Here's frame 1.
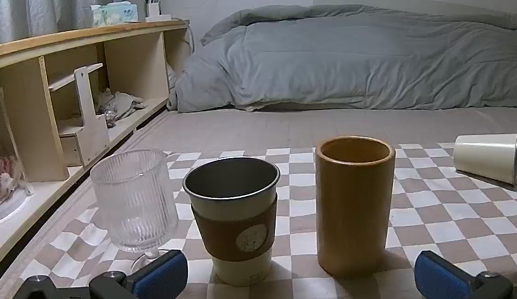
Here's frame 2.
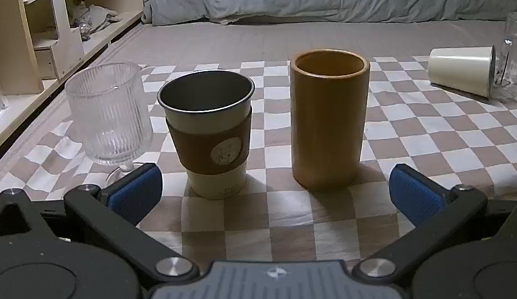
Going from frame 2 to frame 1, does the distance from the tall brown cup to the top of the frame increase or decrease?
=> Increase.
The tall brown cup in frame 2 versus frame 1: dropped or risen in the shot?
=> Risen.
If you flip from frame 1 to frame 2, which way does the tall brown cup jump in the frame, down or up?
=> Up.
